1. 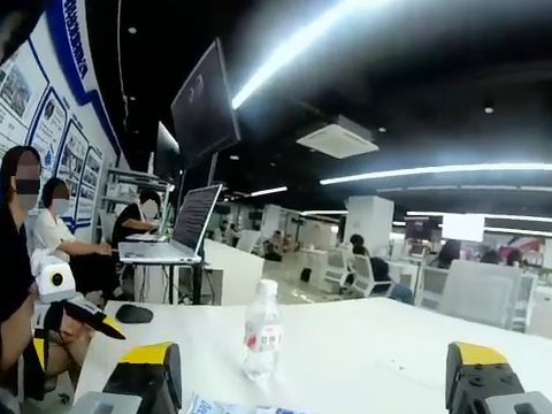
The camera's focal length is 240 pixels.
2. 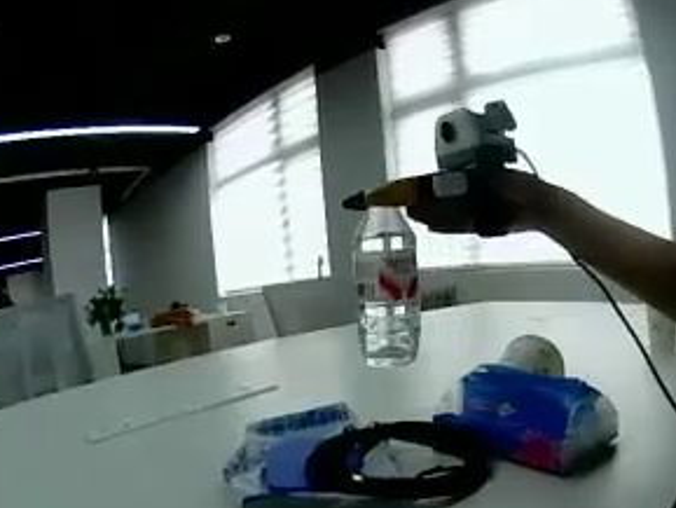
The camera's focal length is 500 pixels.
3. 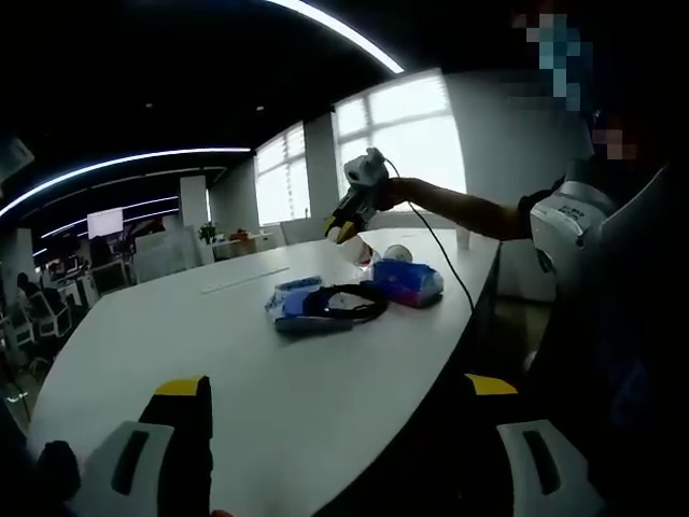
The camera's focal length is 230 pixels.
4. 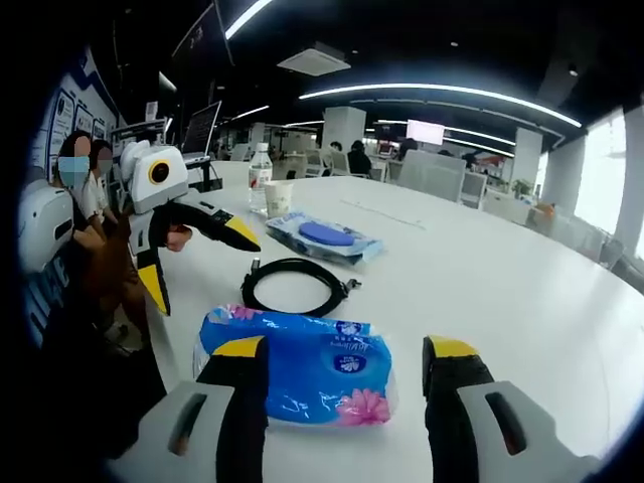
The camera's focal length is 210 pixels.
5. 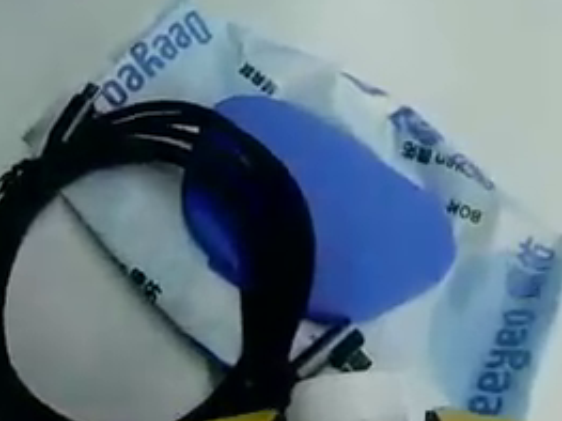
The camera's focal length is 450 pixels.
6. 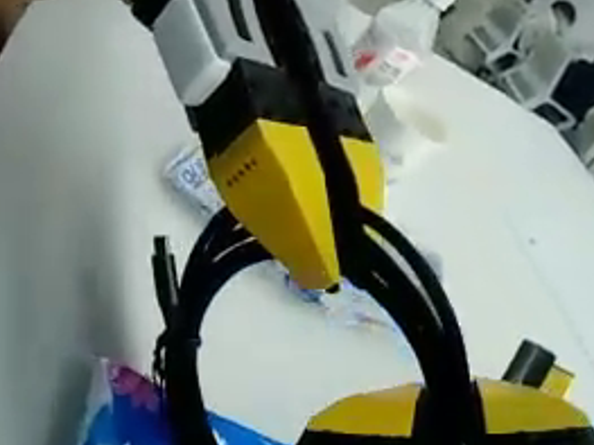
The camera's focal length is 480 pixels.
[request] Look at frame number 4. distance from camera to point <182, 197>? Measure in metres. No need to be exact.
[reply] 0.2 m
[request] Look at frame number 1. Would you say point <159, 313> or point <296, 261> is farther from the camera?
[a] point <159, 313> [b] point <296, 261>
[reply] [b]
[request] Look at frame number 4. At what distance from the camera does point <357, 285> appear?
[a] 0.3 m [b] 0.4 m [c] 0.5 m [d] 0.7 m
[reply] [a]
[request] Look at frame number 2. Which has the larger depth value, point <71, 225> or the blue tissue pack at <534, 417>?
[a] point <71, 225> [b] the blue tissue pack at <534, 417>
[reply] [a]
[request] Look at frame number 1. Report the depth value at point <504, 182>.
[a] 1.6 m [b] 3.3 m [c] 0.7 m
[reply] [b]
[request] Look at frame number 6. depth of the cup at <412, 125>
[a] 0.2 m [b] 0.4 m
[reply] [b]
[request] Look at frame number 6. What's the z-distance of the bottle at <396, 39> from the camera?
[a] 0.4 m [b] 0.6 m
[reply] [a]
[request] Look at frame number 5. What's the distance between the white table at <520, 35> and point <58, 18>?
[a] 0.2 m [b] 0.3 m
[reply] [b]
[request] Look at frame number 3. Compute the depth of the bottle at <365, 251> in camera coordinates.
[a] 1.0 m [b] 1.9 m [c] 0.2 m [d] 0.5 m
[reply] [d]
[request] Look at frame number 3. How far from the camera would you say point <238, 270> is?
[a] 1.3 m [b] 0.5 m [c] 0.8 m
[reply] [c]
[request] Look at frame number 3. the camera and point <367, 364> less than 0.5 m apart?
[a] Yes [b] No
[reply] [a]
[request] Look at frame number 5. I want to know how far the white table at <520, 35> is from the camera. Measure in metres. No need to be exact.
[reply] 0.3 m
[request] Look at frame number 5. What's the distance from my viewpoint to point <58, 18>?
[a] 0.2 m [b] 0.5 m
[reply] [a]
